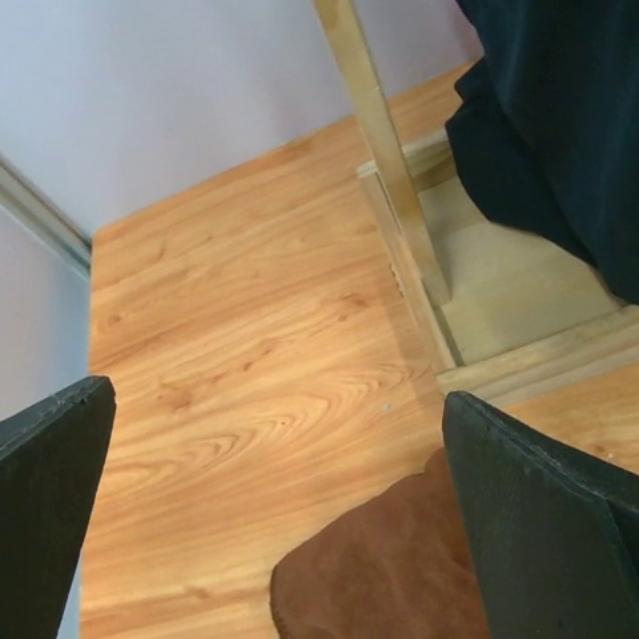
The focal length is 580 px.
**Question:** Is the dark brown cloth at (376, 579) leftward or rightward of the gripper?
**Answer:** In the photo, the dark brown cloth at (376, 579) is found to the right of the gripper.

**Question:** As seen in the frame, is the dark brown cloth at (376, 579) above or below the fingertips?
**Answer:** The dark brown cloth at (376, 579) appears below the fingertips in the frame.

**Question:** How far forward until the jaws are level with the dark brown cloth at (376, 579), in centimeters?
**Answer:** In the gripper's forward direction, the gap from the tips to the dark brown cloth at (376, 579) measures 2.3 cm.

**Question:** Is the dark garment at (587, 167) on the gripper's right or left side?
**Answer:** From the hand's current position, the dark garment at (587, 167) is to the right.

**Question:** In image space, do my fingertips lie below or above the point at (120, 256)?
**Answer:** The fingertips appear below the point at (120, 256) in the picture.

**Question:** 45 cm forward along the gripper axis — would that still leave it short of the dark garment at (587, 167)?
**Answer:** No

